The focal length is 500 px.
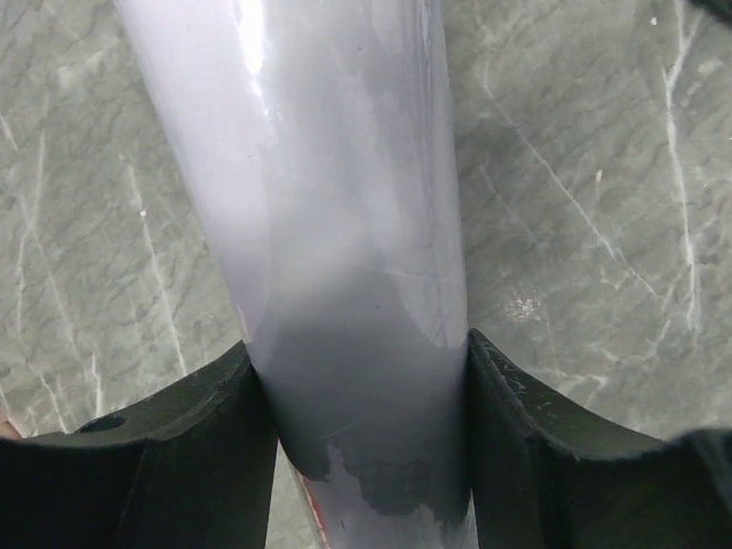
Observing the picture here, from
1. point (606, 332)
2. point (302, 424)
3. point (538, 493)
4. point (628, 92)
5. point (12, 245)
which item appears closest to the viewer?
point (538, 493)

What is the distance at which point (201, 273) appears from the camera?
0.23m

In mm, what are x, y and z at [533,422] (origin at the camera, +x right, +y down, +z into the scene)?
(28, 24, 79)

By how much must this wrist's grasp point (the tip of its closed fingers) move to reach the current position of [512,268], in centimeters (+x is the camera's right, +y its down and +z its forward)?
(6.1, -2.1, 6.4)

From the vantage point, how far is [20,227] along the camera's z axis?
23.5cm

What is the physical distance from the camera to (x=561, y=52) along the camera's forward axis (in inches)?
7.62

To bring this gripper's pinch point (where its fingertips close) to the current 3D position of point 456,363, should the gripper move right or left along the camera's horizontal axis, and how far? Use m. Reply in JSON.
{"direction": "right", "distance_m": 0.017}

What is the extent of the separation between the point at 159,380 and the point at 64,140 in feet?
0.38

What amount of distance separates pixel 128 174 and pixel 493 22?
0.17 m

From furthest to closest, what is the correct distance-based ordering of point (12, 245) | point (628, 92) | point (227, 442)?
1. point (12, 245)
2. point (628, 92)
3. point (227, 442)

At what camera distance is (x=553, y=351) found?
0.720 ft

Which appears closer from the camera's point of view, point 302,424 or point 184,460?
point 184,460

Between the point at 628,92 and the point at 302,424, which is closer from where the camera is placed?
the point at 302,424

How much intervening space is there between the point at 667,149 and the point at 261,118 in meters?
0.19

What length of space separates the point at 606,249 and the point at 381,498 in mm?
149

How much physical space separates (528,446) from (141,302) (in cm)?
20.7

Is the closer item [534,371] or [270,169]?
[270,169]

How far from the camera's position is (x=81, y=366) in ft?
0.81

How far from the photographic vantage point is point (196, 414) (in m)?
0.08

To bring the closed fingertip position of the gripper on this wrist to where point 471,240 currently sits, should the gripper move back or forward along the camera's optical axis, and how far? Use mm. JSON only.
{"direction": "forward", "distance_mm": 64}

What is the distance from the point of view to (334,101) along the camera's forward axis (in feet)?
0.26

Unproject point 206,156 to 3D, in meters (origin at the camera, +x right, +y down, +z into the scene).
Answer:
(-0.027, -0.020, 0.086)

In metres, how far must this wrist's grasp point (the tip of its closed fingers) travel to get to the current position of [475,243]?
0.08

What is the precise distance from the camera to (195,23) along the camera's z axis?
0.07 meters

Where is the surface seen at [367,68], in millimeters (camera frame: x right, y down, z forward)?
(0, -33, 79)

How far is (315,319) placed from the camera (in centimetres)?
9.6

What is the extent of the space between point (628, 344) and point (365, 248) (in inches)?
6.93
